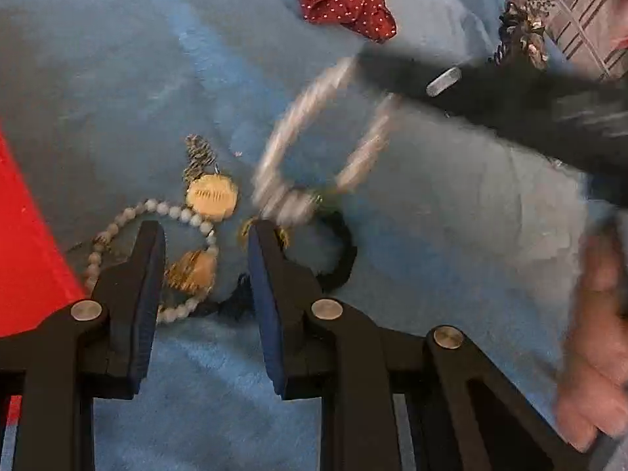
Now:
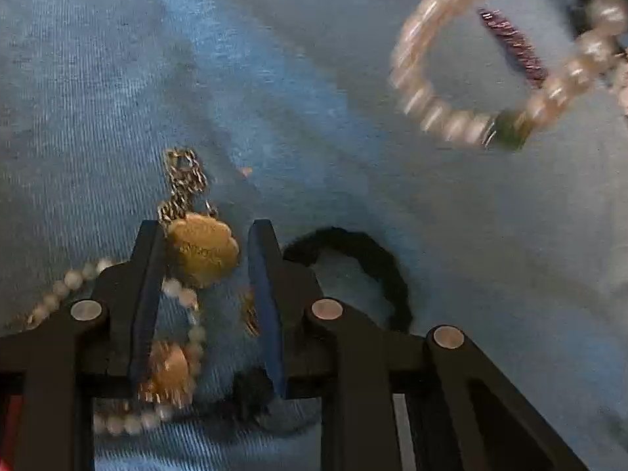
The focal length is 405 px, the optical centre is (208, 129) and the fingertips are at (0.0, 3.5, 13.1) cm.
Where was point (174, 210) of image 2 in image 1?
[193, 173]
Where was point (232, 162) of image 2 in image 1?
[232, 147]
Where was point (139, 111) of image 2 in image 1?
[164, 109]
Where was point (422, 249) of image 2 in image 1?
[369, 219]
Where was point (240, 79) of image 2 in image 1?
[235, 95]
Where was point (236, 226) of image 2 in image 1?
[236, 187]
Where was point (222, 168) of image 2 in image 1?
[225, 150]
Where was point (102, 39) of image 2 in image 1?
[135, 60]
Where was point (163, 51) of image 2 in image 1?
[180, 72]
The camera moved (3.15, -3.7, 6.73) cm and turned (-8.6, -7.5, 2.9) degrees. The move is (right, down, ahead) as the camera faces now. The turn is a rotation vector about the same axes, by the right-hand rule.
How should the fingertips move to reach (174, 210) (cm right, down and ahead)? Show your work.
Same point in image 1: (193, 173)
Lens distortion: small
With the camera's turn undone = (193, 173) rotated by (8.6, 7.5, -2.9) degrees = (247, 111)
Shift in y = 111 - 210 = -99 px
Pixels from centre = 111 - 129 = -18 px
Depth = (focal length * move down - pixels from centre * move ahead) / shift = (405 * (-3.7) - (-18) * 6.73) / (-99) = (-1498.5 - (-121.14)) / (-99) = -1377.36 / (-99) = 13.9 cm
Right of the camera = (x - centre x) * depth / focal length = (174 - 208) * 13.9 / 405 = -1.2 cm
Down from the camera = (y - centre y) * depth / focal length = (210 - 129) * 13.9 / 405 = 2.8 cm
From the fingertips = (right, down, depth) - fingertips = (-1.2, 2.8, 13.9) - (0.0, 3.5, 13.1) = (-1.2, -0.7, 0.8) cm
Between the fingers? maybe
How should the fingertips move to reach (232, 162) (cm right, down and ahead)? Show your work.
Same point in image 1: (232, 147)
Lens distortion: small
With the camera's turn undone = (232, 147) rotated by (8.6, 7.5, -2.9) degrees = (286, 83)
Shift in y = 83 - 162 = -79 px
Pixels from centre = 83 - 129 = -46 px
Depth = (focal length * move down - pixels from centre * move ahead) / shift = (405 * (-3.7) - (-46) * 6.73) / (-79) = (-1498.5 - (-309.58)) / (-79) = -1188.92 / (-79) = 15.0 cm
Right of the camera = (x - centre x) * depth / focal length = (232 - 208) * 15.0 / 405 = 0.9 cm
Down from the camera = (y - centre y) * depth / focal length = (162 - 129) * 15.0 / 405 = 1.2 cm
From the fingertips = (right, down, depth) - fingertips = (0.9, 1.2, 15.0) - (0.0, 3.5, 13.1) = (0.9, -2.3, 1.9) cm
Between the fingers? no
